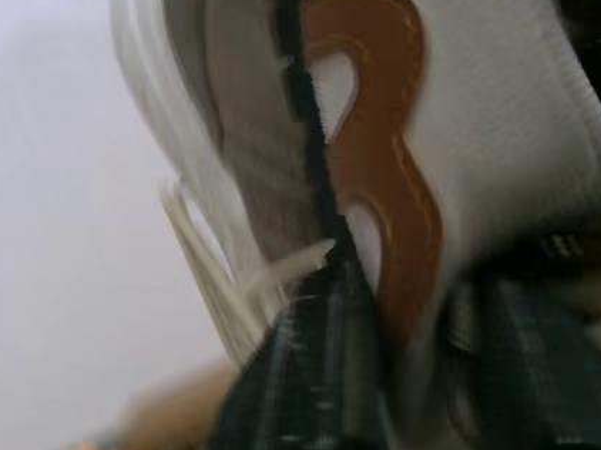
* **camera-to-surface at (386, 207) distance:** 7.5 centimeters
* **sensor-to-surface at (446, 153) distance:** 7.1 centimeters
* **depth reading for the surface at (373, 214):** 7.7 centimeters
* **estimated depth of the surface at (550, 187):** 7.1 centimeters
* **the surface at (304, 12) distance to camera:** 8.9 centimeters
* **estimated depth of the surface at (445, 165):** 7.1 centimeters
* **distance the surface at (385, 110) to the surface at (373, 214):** 1.4 centimeters
